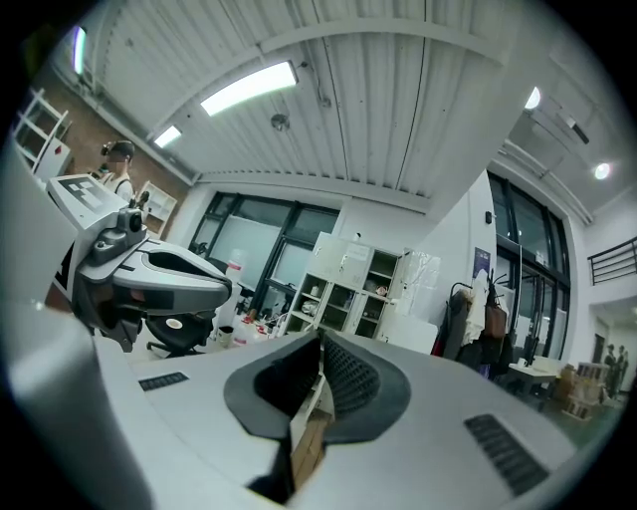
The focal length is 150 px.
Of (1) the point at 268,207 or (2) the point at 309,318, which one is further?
(1) the point at 268,207

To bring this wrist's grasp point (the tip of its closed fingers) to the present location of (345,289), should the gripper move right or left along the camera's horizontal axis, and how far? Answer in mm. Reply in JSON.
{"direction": "right", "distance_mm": 293}

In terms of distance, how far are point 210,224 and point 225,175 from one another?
1330 millimetres

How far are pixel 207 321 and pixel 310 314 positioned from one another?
3.478 feet

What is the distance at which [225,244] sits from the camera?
3.101 metres

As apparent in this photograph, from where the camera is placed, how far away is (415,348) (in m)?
1.136

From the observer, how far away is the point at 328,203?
2.550m

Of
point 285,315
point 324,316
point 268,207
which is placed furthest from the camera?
point 268,207

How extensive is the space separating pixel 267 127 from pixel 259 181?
1.297 meters

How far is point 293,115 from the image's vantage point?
54.98 inches

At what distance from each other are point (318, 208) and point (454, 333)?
270.8cm

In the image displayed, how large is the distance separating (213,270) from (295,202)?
2.899 meters

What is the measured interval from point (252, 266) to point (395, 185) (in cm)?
282.1

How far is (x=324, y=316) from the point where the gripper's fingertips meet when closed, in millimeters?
1905

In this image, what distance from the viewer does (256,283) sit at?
263.0 cm

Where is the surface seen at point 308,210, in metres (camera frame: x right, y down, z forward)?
(-0.249, -0.851, 2.823)

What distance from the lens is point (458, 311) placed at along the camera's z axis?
1224 millimetres

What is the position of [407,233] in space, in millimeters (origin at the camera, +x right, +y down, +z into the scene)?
(1210, -302, 1939)

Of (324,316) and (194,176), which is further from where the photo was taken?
(194,176)

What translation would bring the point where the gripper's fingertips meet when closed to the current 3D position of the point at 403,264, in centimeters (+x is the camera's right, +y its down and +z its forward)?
(75.0, 3.1, 115.8)

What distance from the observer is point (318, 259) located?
5.358 feet

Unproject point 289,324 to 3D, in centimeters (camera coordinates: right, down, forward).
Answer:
(-35.1, 76.0, 156.0)

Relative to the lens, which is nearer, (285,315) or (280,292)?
(285,315)

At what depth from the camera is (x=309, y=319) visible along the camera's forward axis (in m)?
1.519

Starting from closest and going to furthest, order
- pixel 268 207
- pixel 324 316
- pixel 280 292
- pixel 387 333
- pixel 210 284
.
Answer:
pixel 210 284, pixel 387 333, pixel 324 316, pixel 280 292, pixel 268 207

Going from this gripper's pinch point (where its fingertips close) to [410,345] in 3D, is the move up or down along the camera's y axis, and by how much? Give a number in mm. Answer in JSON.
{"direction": "down", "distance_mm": 780}

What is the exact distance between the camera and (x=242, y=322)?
189.2cm
